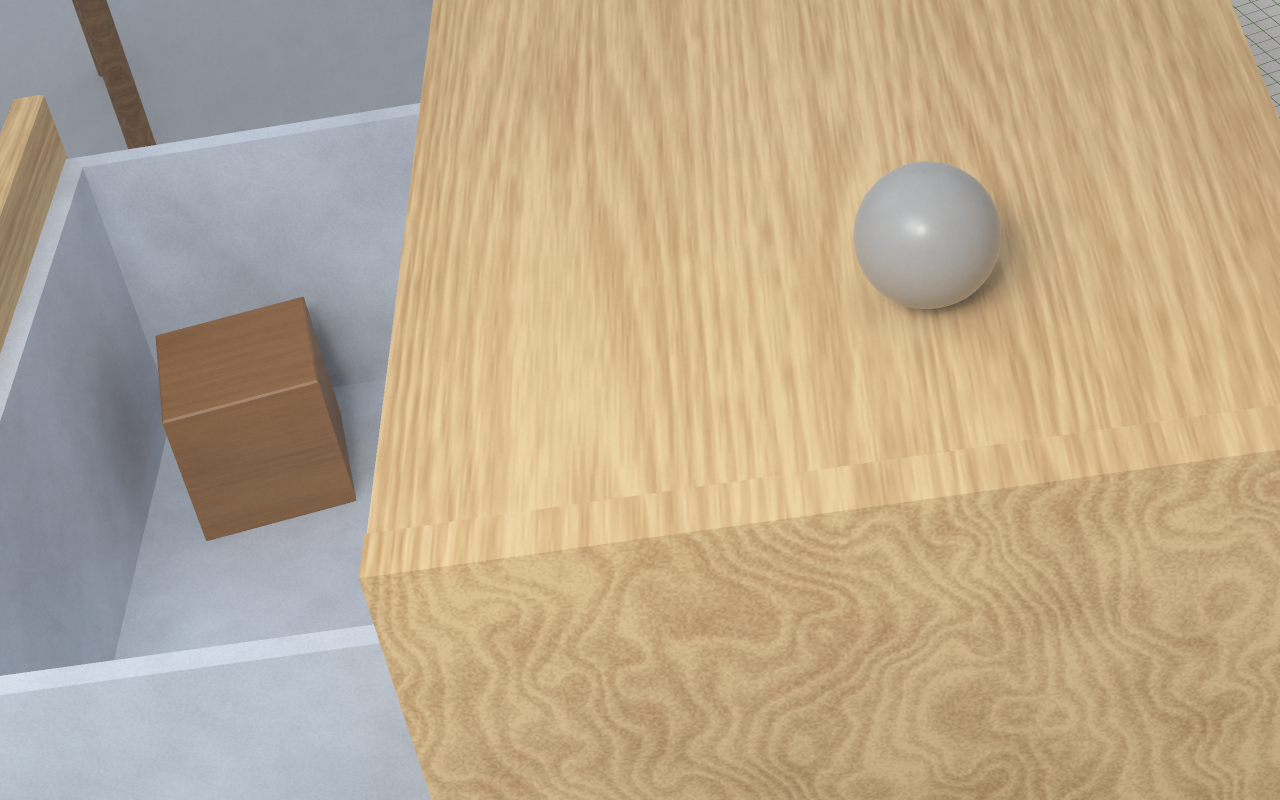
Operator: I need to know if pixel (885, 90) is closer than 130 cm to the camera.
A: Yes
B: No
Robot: A
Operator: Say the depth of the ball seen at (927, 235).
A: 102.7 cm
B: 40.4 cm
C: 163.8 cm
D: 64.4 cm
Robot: D
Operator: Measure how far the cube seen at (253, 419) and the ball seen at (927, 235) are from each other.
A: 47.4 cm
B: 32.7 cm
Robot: B
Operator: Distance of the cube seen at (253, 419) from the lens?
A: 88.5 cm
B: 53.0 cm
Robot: A
